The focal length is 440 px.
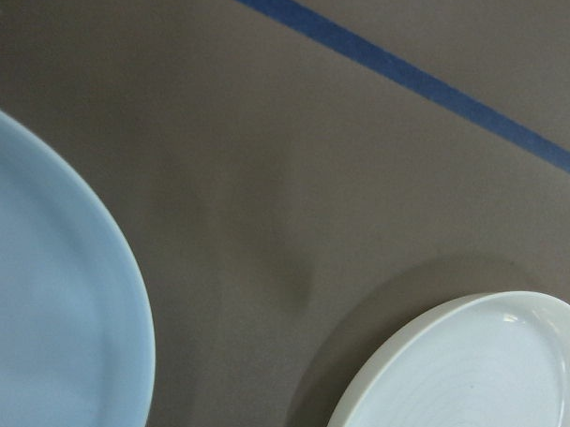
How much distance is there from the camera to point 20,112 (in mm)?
137

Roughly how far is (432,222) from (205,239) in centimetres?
10.4

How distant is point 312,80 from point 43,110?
0.094 meters

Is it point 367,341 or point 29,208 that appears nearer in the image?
point 29,208

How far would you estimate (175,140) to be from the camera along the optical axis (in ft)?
0.508

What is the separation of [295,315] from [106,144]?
3.87 inches

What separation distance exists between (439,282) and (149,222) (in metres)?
0.134

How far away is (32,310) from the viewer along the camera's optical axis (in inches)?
5.59

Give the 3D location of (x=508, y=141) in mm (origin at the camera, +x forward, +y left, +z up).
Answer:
(211, -106, 34)

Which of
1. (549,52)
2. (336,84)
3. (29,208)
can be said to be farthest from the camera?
(549,52)

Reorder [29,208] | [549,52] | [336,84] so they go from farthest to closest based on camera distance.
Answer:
[549,52] → [336,84] → [29,208]

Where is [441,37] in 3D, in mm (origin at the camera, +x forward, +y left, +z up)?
(189, -66, 75)

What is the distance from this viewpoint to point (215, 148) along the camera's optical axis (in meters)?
0.160

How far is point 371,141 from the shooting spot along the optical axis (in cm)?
18.4

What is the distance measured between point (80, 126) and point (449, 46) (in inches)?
5.96

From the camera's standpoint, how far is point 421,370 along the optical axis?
208mm

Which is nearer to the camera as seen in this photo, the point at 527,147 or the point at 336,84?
the point at 336,84

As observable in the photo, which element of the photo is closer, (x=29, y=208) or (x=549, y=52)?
(x=29, y=208)

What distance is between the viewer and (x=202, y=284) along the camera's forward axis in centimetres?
16.7

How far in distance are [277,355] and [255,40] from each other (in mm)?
124

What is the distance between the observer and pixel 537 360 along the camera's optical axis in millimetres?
236

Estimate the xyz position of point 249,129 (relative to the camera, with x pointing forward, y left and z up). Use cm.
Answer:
(16.4, 1.3, 3.1)

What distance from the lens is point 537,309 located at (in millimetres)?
223
